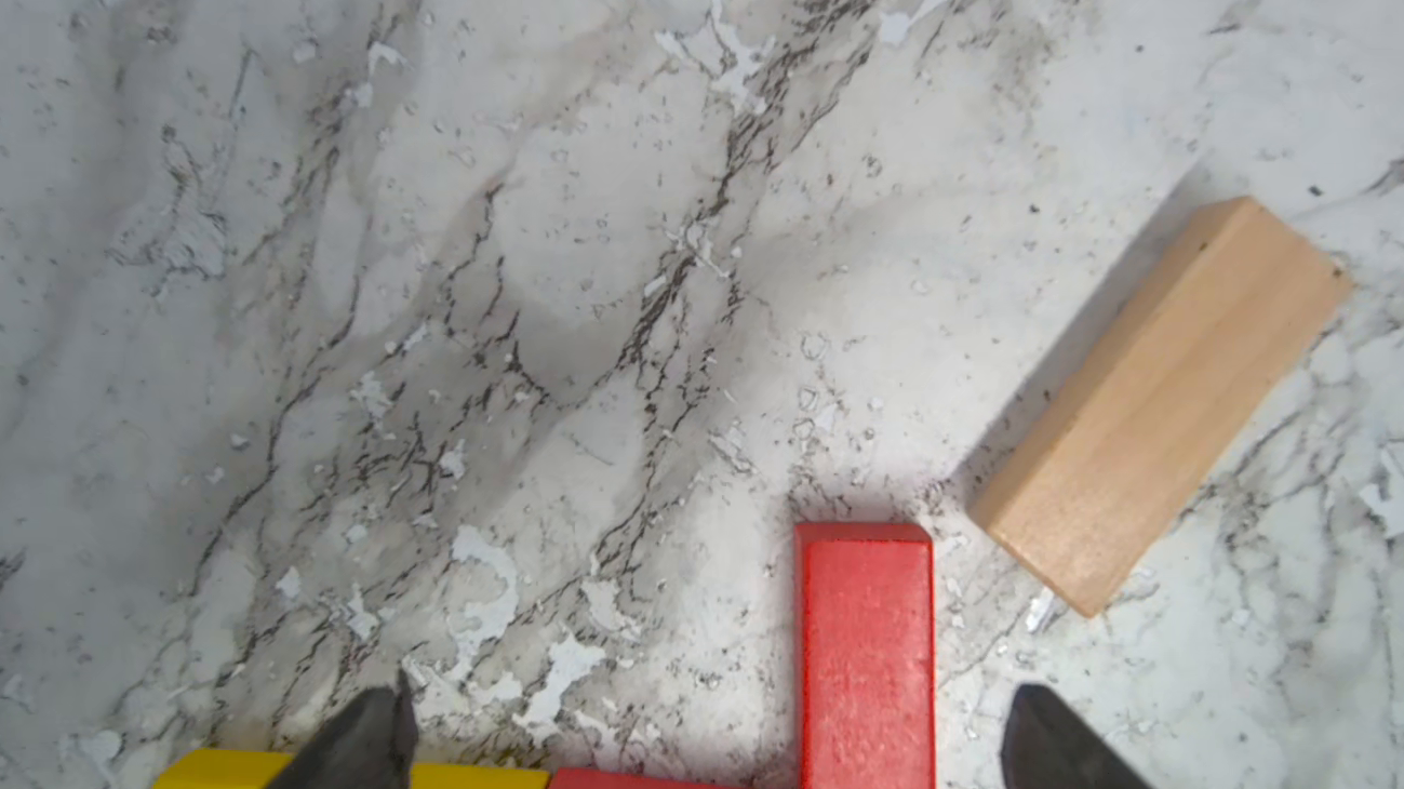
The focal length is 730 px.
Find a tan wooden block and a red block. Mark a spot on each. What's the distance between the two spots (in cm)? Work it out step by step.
Tan wooden block: pixel (1237, 298), depth ≈ 15.7 cm
Red block: pixel (869, 731), depth ≈ 16.1 cm
Difference across the image ≈ 11.9 cm
Depth difference = 16.1 - 15.7 = 0.4 cm
Distance = √(difference across the image² + depth difference²) = √(11.9² + 0.4²) = 11.9 cm
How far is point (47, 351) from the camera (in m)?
0.185
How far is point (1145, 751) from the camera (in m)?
0.171
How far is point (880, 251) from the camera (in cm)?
17.6
